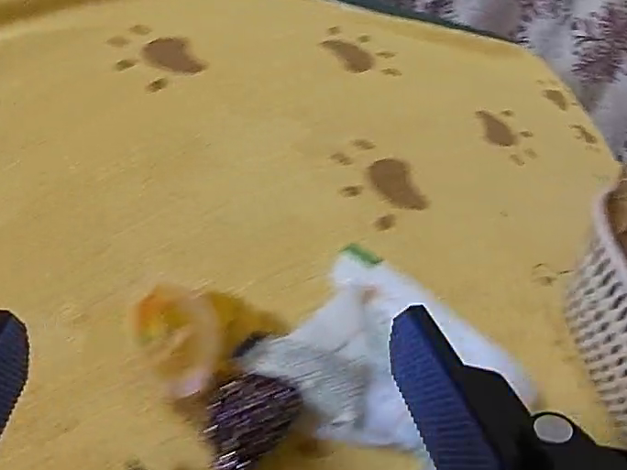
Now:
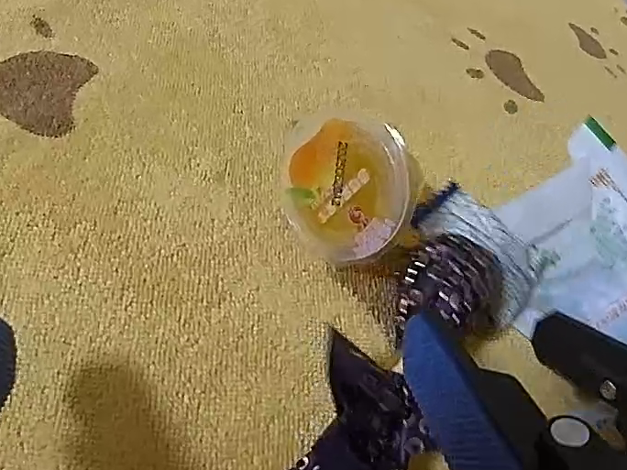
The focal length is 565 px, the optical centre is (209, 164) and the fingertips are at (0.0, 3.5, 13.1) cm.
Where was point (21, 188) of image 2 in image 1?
out of view
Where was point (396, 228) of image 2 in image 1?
[208, 376]
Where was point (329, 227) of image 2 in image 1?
[163, 368]
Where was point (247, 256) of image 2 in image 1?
[96, 389]
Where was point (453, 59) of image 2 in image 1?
[329, 178]
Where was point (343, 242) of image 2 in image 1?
[172, 381]
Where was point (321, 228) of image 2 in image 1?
[157, 368]
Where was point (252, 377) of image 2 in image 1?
out of view
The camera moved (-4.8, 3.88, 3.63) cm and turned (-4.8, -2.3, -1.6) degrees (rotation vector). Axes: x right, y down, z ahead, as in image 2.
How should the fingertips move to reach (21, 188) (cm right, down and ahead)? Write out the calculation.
Match in image 1: out of view, so can't triangulate
Depth ~ 16.6 cm
Right of the camera ~ -5.7 cm
Down from the camera ~ 0.7 cm
From the fingertips = (right, down, depth) - fingertips = (-5.7, 0.7, 16.6) - (0.0, 3.5, 13.1) = (-5.7, -2.8, 3.5) cm
Between the fingers? no
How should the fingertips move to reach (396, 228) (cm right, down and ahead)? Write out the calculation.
Match in image 1: (208, 376)
Lens distortion: small
With the camera's turn undone = (208, 376) rotated by (4.8, 2.3, 1.6) degrees = (225, 324)
Parallax in x = 225 - 396 = -171 px
Pixels from centre = 225 - 209 = 16 px
Depth = (focal length * move right - pixels from centre * move ahead) / parallax = (565 * (-4.8) - 16 * 3.63) / (-171) = (-2712 - 58.08) / (-171) = -2770.08 / (-171) = 16.2 cm
Right of the camera ~ 5.6 cm
Down from the camera ~ 1.9 cm
From the fingertips = (right, down, depth) - fingertips = (5.6, 1.9, 16.2) - (0.0, 3.5, 13.1) = (5.6, -1.6, 3.1) cm
Between the fingers? no
